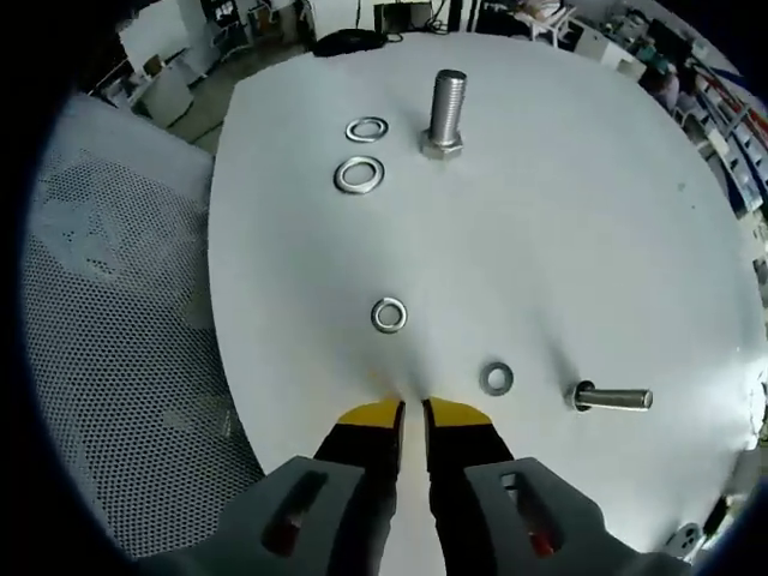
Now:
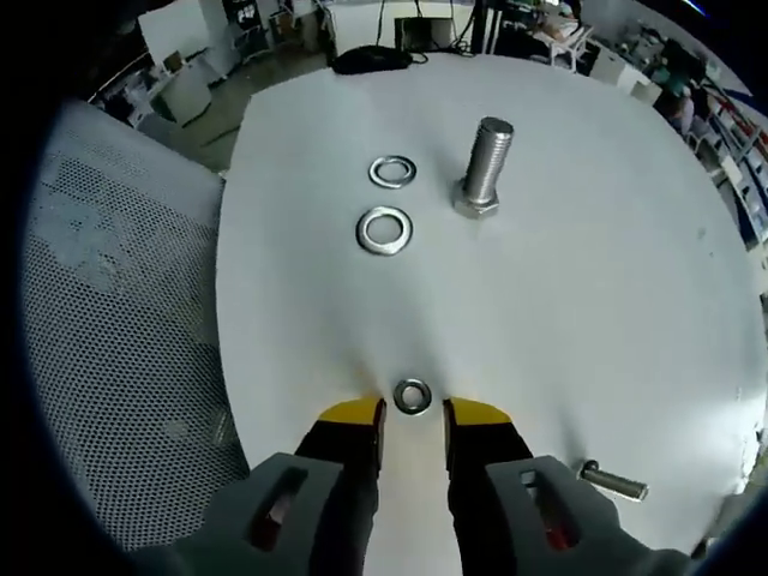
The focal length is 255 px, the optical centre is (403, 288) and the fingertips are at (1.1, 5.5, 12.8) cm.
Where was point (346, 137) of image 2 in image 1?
[325, 107]
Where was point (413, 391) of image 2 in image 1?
[389, 310]
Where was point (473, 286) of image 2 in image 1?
[442, 214]
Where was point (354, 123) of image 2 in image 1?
[333, 95]
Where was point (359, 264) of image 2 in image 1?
[337, 204]
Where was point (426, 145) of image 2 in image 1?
[398, 106]
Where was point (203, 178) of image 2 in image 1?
[193, 153]
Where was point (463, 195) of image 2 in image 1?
[429, 139]
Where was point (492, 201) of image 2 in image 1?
[456, 142]
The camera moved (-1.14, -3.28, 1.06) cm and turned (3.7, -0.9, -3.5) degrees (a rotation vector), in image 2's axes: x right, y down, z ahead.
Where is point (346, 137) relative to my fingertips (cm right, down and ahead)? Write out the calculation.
Match in image 1: (325, 107)
Lens distortion: too large to triangulate
Depth by eye: about 19.4 cm
Right of the camera: about -5.1 cm
Down from the camera: about -13.4 cm
Offset = (right, down, depth) - fingertips = (-5.1, -13.4, 19.4) - (1.1, 5.5, 12.8) = (-6.2, -18.9, 6.6) cm
Is that point where the fingertips would close? no
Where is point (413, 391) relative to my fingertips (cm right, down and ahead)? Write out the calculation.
Match in image 1: (389, 310)
Lens distortion: too large to triangulate
Depth by eye: about 12.4 cm
Right of the camera: about 0.5 cm
Down from the camera: about 5.4 cm
Offset = (right, down, depth) - fingertips = (0.5, 5.4, 12.4) - (1.1, 5.5, 12.8) = (-0.6, -0.1, -0.4) cm
Is that point where the fingertips would close? yes
